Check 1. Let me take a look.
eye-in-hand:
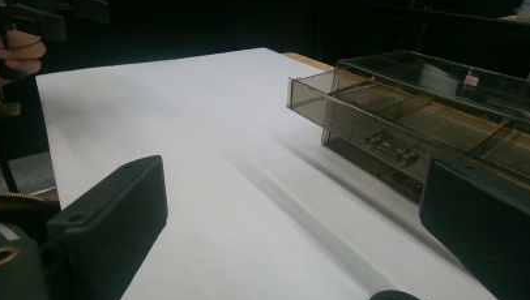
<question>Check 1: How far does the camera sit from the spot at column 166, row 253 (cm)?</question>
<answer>about 20.8 centimetres</answer>
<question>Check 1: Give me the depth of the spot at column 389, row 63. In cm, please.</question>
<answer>about 33.4 centimetres</answer>
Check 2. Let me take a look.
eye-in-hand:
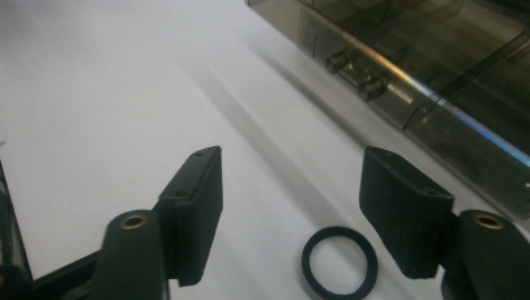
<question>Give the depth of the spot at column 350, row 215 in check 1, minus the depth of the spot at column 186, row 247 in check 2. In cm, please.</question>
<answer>18.1 centimetres</answer>
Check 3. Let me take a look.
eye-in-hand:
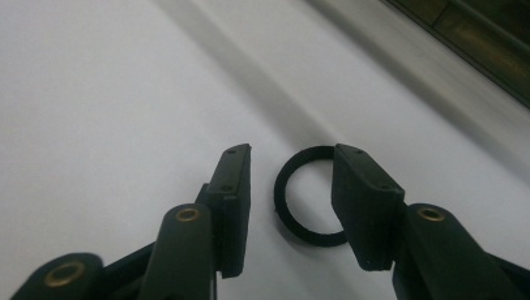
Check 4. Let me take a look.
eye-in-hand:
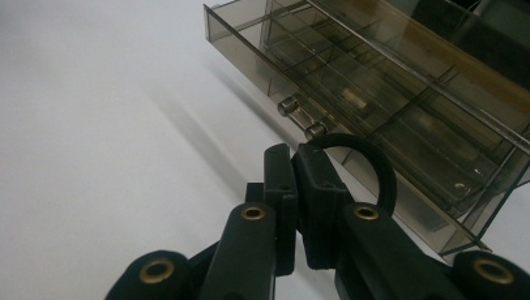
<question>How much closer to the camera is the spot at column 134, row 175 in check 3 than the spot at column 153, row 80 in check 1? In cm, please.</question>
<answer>38.0 centimetres</answer>
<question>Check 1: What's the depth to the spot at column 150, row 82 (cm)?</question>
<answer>about 50.1 centimetres</answer>
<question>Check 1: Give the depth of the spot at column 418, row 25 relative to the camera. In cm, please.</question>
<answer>about 163.7 centimetres</answer>
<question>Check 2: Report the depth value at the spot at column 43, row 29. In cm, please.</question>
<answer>about 29.4 centimetres</answer>
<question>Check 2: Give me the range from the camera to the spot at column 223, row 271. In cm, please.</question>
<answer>about 16.9 centimetres</answer>
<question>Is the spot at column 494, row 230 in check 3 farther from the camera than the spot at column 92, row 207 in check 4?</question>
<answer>no</answer>
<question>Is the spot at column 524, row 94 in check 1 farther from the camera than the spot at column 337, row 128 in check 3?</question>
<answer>yes</answer>
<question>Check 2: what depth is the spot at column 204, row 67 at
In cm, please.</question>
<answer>about 27.1 centimetres</answer>
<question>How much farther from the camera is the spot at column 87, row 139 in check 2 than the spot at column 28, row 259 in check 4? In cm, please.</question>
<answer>3.5 centimetres</answer>
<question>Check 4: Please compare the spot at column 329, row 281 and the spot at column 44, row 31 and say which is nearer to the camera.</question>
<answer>the spot at column 329, row 281</answer>
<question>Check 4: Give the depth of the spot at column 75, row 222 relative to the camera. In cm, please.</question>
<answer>about 20.0 centimetres</answer>
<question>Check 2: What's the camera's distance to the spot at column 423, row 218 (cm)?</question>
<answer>about 7.1 centimetres</answer>
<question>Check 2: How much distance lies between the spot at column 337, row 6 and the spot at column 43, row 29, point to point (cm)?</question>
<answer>about 29.9 centimetres</answer>
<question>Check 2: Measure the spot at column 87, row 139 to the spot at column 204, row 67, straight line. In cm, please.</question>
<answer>about 11.9 centimetres</answer>
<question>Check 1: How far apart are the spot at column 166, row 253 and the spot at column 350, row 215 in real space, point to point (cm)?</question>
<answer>about 15.5 centimetres</answer>
